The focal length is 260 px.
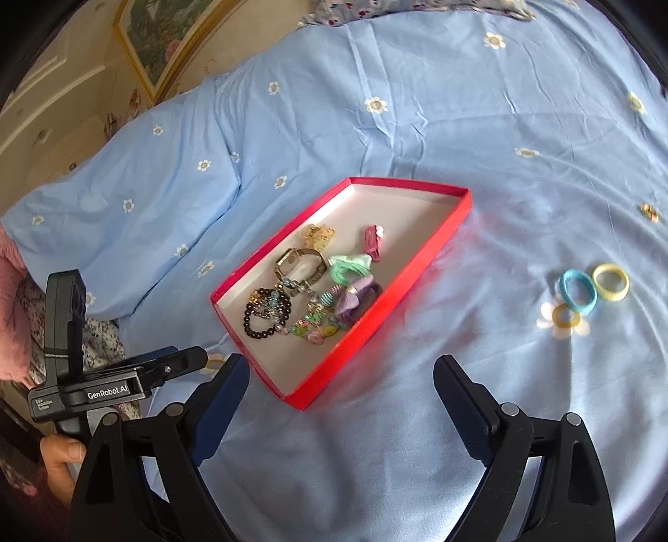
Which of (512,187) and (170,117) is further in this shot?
(170,117)

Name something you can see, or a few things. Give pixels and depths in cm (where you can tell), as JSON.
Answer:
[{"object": "red tray", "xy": [417, 267], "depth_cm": 21.7}, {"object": "pink clip", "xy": [373, 239], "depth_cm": 27.9}, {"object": "purple bow", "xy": [355, 298], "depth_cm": 21.3}, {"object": "yellow hair tie", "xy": [611, 282]}, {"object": "green hair tie", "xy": [348, 269]}, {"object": "blue hair tie", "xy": [578, 292]}]

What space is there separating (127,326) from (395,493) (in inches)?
29.41

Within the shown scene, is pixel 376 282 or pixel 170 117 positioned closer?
pixel 376 282

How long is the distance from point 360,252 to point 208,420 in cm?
24.5

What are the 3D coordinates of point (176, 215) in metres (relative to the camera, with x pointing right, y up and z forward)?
(-0.497, 0.216, 0.650)

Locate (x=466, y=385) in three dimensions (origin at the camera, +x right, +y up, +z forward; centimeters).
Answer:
(4.6, -3.6, 8.0)

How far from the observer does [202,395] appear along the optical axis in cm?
7.4

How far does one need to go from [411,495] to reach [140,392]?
0.539 ft

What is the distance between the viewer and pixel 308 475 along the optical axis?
5.15 inches

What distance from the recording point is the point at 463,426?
0.243ft

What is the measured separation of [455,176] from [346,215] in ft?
0.554

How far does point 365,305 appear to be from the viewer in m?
0.219

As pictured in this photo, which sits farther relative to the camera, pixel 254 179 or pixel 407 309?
pixel 254 179

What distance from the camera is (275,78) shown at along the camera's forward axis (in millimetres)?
523

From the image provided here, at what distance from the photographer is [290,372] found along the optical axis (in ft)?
0.692

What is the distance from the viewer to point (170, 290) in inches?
20.06

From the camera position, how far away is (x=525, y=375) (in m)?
0.121
